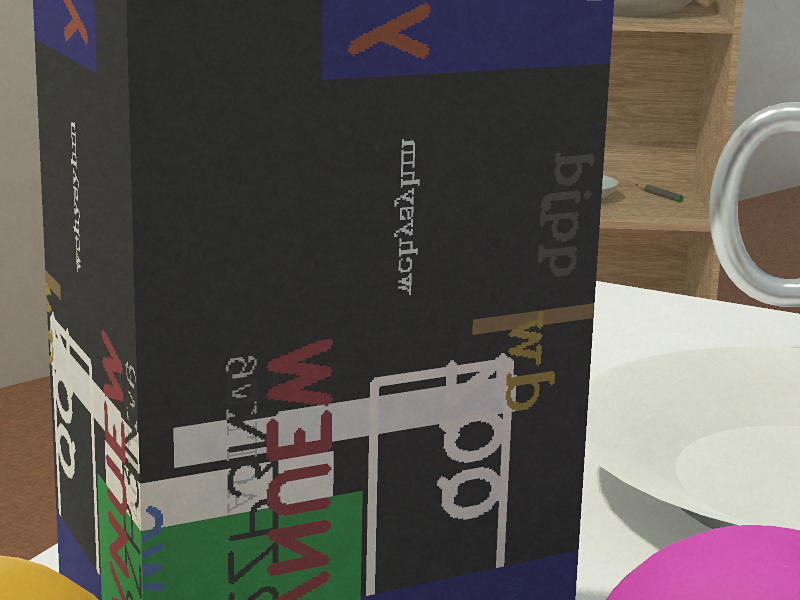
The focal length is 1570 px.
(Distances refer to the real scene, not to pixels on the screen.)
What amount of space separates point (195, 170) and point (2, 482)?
2.38m

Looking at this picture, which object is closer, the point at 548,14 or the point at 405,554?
the point at 548,14

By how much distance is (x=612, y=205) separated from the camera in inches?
86.36

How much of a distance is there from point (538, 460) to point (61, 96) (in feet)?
0.39

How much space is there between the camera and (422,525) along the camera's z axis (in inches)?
12.24

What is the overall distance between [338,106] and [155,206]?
0.04 m

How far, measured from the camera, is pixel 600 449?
17.07 inches

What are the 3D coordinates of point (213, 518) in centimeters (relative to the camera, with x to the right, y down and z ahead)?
(-3.4, 4.0, 28.9)

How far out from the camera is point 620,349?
566 millimetres

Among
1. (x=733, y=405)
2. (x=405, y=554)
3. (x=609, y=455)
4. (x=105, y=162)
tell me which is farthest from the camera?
(x=733, y=405)

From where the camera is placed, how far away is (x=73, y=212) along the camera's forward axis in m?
0.30

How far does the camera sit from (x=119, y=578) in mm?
301

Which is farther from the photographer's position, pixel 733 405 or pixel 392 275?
pixel 733 405

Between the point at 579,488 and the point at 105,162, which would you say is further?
the point at 579,488

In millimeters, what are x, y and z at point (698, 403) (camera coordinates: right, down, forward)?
(93, 32, 490)

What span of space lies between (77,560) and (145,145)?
4.28 inches

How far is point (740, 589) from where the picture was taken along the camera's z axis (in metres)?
0.26

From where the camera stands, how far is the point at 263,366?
0.934 ft

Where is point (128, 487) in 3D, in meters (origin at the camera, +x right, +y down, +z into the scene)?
(-0.050, 0.034, 0.288)

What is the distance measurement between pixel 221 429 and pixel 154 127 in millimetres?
57

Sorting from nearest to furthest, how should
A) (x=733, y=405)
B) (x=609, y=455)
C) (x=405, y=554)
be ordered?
(x=405, y=554)
(x=609, y=455)
(x=733, y=405)

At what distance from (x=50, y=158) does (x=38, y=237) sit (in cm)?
269.4

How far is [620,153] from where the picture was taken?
2293 millimetres
